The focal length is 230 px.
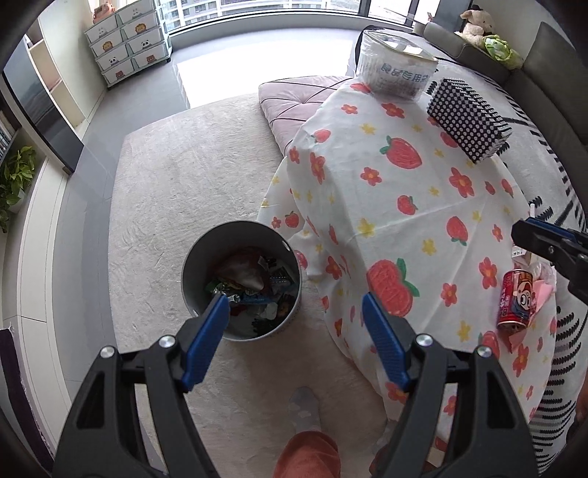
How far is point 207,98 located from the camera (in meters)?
1.02

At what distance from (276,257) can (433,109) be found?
21.07 inches

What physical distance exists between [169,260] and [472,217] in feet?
2.71

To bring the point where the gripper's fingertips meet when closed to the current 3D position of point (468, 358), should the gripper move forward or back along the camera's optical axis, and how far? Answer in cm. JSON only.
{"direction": "back", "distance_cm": 6.8}

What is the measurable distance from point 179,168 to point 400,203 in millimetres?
837

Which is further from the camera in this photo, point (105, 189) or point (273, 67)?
point (273, 67)

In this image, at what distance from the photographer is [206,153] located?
83.5 cm

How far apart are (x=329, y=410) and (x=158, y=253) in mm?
744

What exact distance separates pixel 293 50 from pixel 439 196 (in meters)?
1.75

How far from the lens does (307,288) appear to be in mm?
657

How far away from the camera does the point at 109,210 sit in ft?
2.41

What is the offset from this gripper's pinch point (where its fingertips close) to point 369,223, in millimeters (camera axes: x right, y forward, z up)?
(100, 165, 56)

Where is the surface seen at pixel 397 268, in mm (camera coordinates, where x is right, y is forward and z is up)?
(134, 274, -39)

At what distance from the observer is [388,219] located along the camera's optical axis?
0.30 meters

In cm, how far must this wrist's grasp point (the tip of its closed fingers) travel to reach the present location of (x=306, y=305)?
53.1

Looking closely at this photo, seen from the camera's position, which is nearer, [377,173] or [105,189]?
[377,173]

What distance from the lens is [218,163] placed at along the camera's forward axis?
0.81 m

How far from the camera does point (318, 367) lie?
571 mm

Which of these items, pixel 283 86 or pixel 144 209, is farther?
pixel 283 86

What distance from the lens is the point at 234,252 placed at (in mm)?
537

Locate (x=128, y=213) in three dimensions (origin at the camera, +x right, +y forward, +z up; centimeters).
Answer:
(-67.3, 72.4, 10.2)

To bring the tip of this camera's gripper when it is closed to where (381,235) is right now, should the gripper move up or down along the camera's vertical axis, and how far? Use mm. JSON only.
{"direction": "up", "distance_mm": 40}

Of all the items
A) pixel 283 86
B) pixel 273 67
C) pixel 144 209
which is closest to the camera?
pixel 144 209

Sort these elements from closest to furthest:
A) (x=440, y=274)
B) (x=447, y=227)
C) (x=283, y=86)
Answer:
(x=440, y=274) → (x=447, y=227) → (x=283, y=86)

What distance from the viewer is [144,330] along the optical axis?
0.58 m

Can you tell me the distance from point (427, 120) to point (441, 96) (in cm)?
7.5

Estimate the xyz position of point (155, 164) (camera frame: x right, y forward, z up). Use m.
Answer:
(-0.615, 0.813, 0.325)
